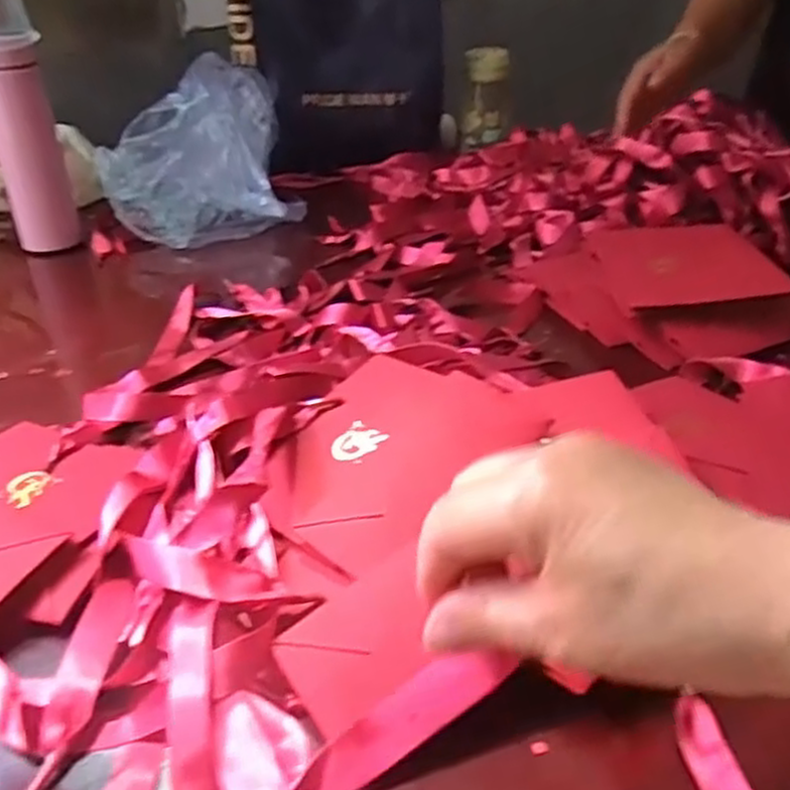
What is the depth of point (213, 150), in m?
0.842
